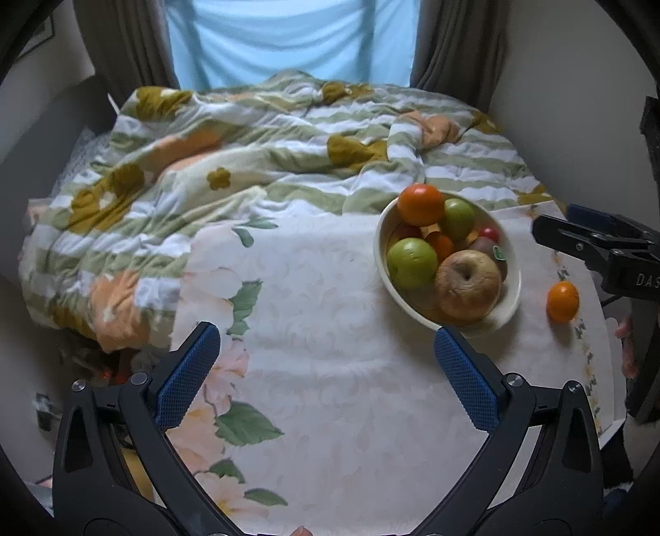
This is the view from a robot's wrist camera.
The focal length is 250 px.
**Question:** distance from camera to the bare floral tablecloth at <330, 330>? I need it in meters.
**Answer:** 0.254 meters.

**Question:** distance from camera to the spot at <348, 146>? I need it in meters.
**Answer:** 0.642 meters.

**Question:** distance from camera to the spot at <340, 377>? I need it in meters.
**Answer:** 0.228 meters.

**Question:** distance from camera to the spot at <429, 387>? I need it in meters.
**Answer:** 0.219 meters.

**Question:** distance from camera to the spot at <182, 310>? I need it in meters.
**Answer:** 0.256 meters.

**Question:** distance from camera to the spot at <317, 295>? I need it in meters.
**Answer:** 0.274 meters.

